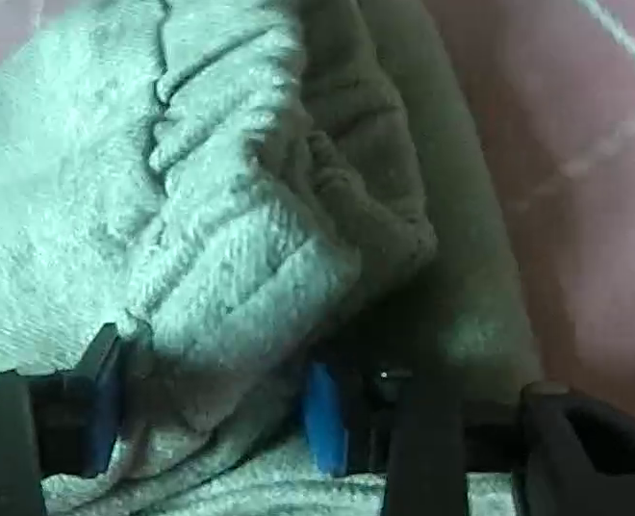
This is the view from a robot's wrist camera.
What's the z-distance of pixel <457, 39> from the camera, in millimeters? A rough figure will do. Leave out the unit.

223

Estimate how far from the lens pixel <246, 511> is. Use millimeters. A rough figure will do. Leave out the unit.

129

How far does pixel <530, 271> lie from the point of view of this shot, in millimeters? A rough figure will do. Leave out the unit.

154

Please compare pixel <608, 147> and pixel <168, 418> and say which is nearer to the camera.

pixel <168, 418>

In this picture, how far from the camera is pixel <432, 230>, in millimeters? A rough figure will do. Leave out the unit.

146

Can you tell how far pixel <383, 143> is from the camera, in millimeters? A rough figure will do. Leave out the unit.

162

